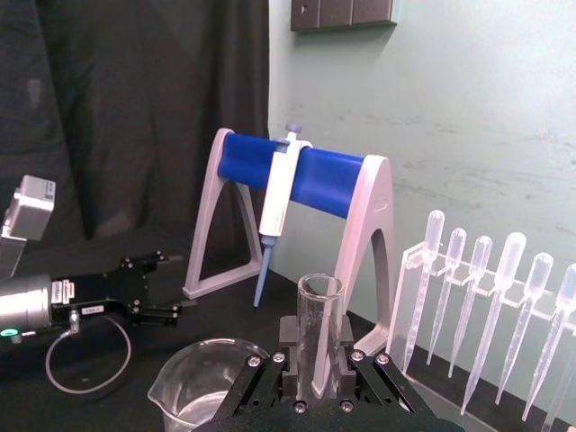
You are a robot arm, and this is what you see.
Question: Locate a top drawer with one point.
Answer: not found

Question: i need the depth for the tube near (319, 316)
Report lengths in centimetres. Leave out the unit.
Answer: 13.7

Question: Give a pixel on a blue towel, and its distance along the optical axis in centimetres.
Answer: not in the image

